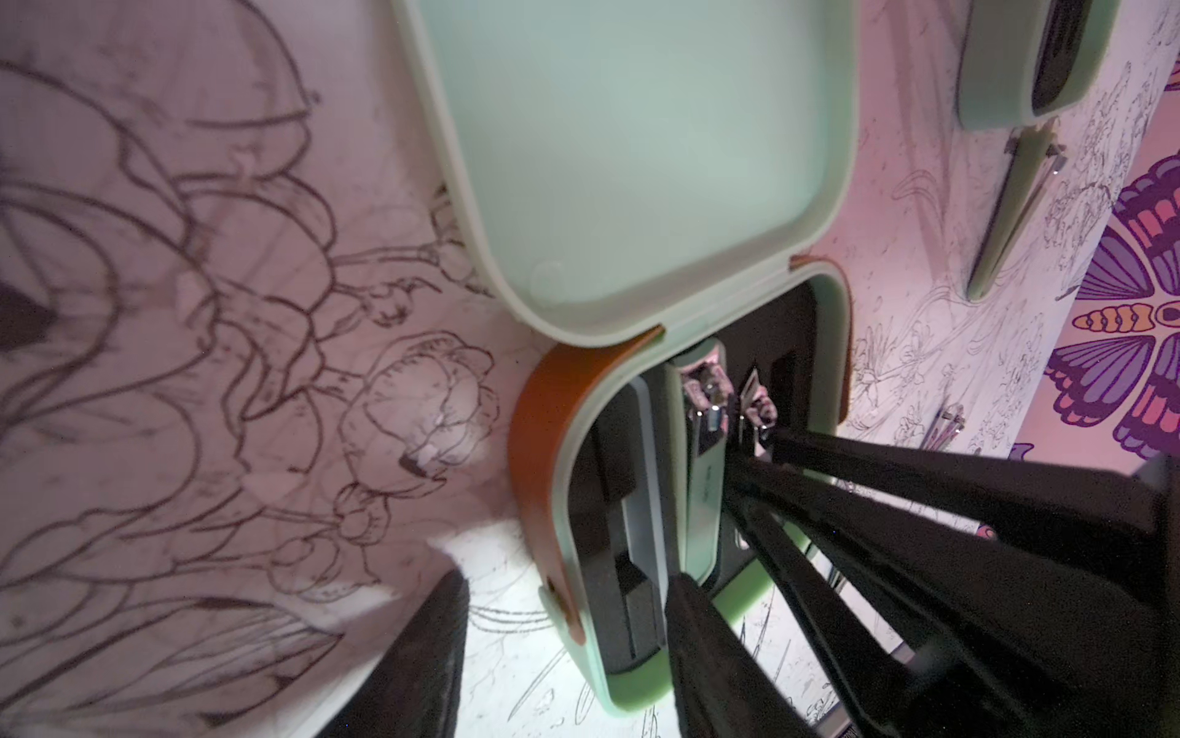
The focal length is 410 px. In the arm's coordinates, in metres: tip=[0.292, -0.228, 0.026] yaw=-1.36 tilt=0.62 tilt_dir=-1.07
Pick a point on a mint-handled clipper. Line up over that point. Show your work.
Mint-handled clipper: pixel (698, 382)
Where the gripper would land: (569, 596)
Gap right in the image ≈ 0.036 m
Gap up in the image ≈ 0.042 m
Image right, in the arm's axes = (cos(yaw), sin(yaw)) = (cos(-1.36), sin(-1.36)) = (0.209, -0.978)
Image up, in the arm's axes = (-sin(yaw), cos(yaw)) = (0.978, 0.209)
Move = gap right * image right + gap up * image up = 0.036 * (0.209, -0.978) + 0.042 * (0.978, 0.209) = (0.049, -0.026) m
New position = tip + move = (0.292, -0.228) + (0.049, -0.026) = (0.341, -0.254) m
Length of the move = sqrt(0.049^2 + (-0.026)^2) = 0.055 m
Lined up before the move (within 0.02 m)? 0.055 >= 0.02, so no
